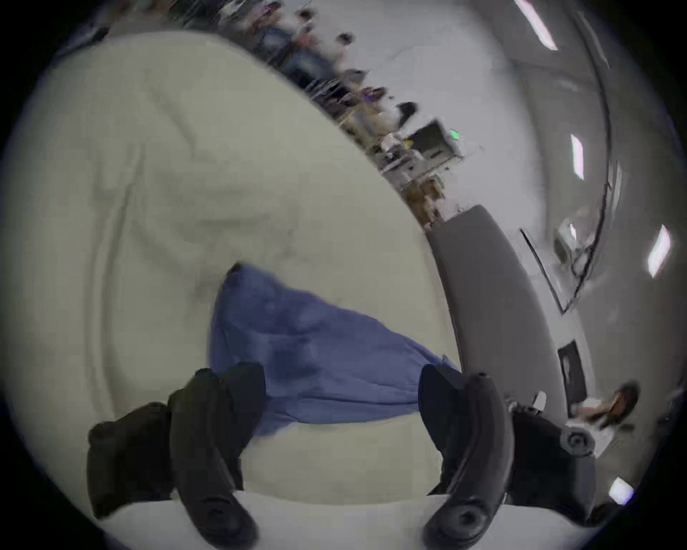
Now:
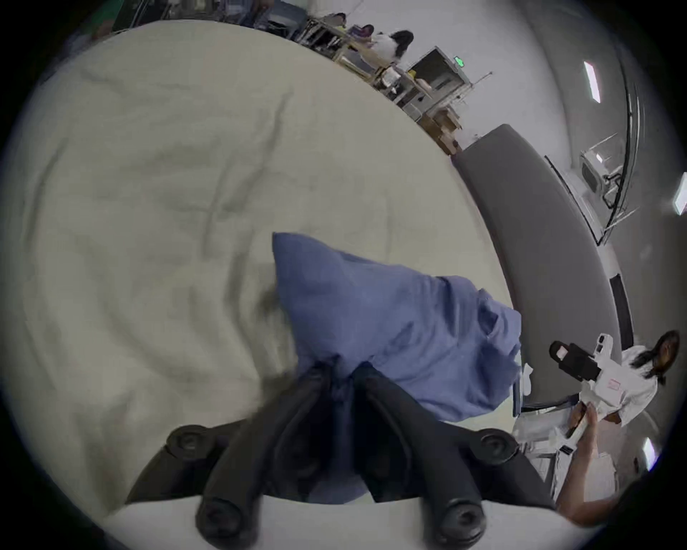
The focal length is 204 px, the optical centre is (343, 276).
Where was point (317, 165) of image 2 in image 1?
[322, 249]
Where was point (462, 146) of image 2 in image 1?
[443, 216]
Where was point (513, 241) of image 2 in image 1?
[467, 312]
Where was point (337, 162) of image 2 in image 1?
[334, 247]
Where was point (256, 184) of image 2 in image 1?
[287, 260]
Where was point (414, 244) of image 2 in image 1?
[374, 311]
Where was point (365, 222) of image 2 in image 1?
[345, 294]
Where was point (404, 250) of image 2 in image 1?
[366, 315]
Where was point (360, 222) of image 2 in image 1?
[342, 294]
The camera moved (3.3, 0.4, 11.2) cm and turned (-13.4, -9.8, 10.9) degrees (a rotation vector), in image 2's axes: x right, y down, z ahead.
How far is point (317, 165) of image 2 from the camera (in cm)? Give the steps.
In image 1: (322, 249)
Lens distortion: too large to triangulate
Estimated depth ≈ 19.8 cm
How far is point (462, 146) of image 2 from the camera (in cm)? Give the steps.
In image 1: (443, 216)
Lens distortion: too large to triangulate
Estimated depth ≈ 524.7 cm
